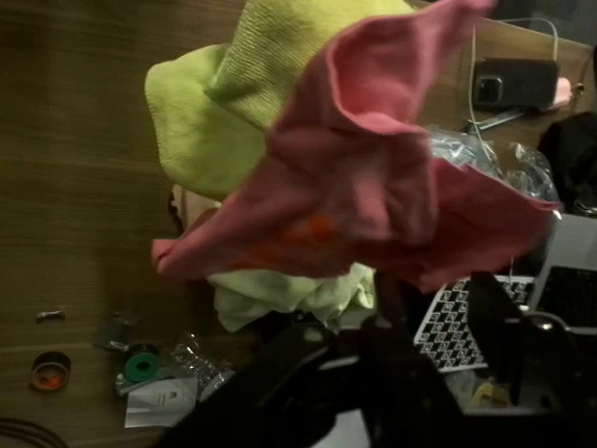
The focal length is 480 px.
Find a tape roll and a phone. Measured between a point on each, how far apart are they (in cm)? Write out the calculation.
Tape roll: at (53, 364), depth ≈ 68.0 cm
Phone: at (513, 82), depth ≈ 74.9 cm
Offset across the image ≈ 79.9 cm
Depth offset = 74.9 - 68.0 = 6.9 cm
Distance = √(offset across the image² + depth offset²) = √(79.9² + 6.9²) = 80.2 cm
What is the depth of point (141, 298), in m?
0.70
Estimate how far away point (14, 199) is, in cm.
59.9
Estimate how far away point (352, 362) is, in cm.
11.9
